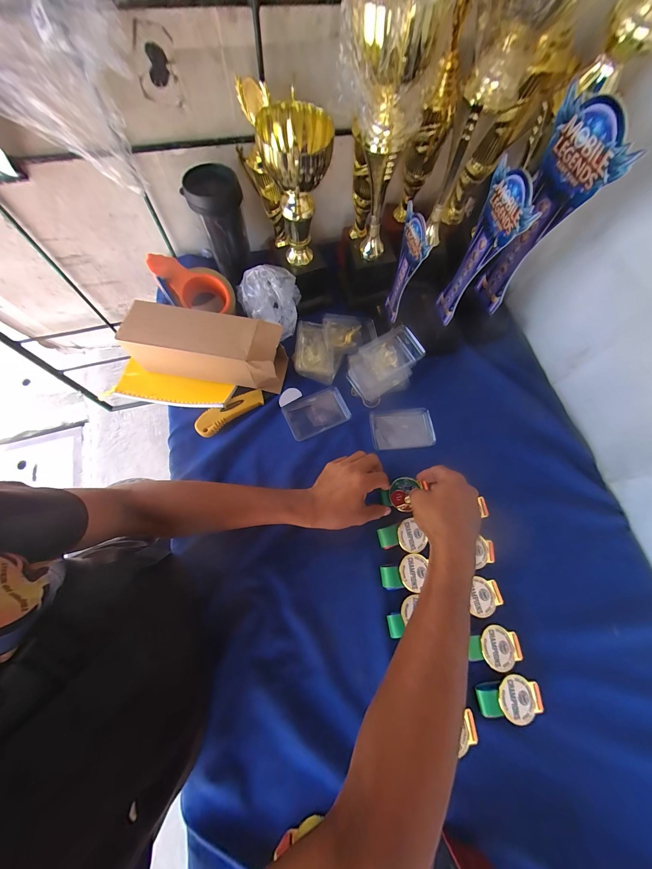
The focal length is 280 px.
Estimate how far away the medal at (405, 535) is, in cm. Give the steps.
Endpoints: (378, 537), (427, 537)
Real size ≈ 7.3 cm
Size in the image = 427 - 378 = 49 px
Distance from the camera = focal length × real size / size in the image = 280 × 7.3 / 49 = 41.7 cm
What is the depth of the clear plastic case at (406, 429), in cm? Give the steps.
Endpoints: (371, 432), (433, 427)
Real size ≈ 10.8 cm
Size in the image = √((433 - 371)² + (432 - 427)²) = 62 px
Distance from the camera = focal length × real size / size in the image = 280 × 10.8 / 62 = 48.8 cm
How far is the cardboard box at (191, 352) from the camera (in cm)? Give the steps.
Endpoints: (117, 331), (287, 361)
Real size ≈ 29.1 cm
Size in the image = √((287 - 117)² + (361 - 331)²) = 173 px
Distance from the camera = focal length × real size / size in the image = 280 × 29.1 / 173 = 47.1 cm
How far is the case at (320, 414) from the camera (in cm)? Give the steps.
Endpoints: (288, 426), (343, 400)
Real size ≈ 10.7 cm
Size in the image = √((343 - 288)² + (426 - 400)²) = 61 px
Distance from the camera = focal length × real size / size in the image = 280 × 10.7 / 61 = 49.1 cm
